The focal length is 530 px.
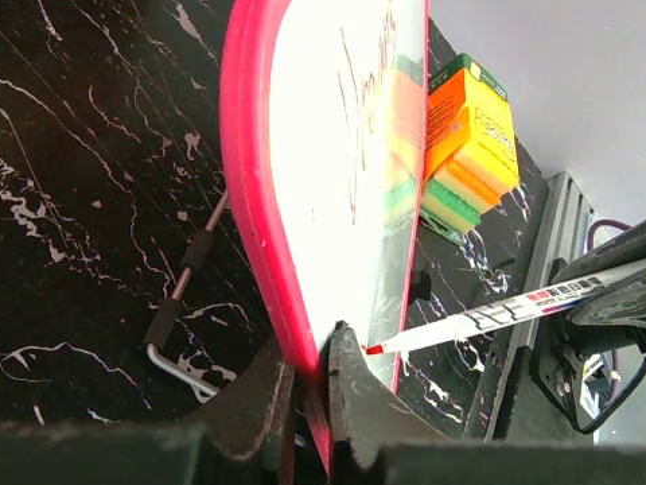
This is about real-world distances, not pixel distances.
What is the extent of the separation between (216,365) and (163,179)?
112mm

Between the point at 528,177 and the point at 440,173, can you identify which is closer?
the point at 440,173

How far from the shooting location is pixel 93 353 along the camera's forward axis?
0.24 m

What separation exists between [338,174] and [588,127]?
2.336 feet

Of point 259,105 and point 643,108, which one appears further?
point 643,108

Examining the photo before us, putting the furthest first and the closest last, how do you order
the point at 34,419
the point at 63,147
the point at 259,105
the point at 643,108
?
the point at 643,108 > the point at 63,147 > the point at 34,419 > the point at 259,105

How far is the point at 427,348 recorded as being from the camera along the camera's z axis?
0.40 metres

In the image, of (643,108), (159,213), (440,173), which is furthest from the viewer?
(643,108)

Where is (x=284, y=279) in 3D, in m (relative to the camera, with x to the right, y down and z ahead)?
(-0.007, 0.007, 0.093)

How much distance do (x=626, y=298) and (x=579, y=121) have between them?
613 millimetres

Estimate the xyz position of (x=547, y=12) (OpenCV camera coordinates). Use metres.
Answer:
(0.281, -0.288, 0.675)

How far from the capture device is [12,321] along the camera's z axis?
22.2 centimetres

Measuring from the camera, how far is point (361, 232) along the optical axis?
0.18 m

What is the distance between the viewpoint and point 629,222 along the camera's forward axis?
79.8cm

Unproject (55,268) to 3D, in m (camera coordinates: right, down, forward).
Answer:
(-0.126, 0.012, 0.244)

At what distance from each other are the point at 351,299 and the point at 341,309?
0.02 metres

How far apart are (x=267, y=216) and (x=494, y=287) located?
463 millimetres

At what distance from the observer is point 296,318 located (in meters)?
0.10

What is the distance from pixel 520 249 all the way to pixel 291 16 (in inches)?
21.77

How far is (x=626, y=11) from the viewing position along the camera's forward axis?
0.64m

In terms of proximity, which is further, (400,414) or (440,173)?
(440,173)

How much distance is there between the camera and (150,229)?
286 mm

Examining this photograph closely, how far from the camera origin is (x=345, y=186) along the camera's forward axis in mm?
146
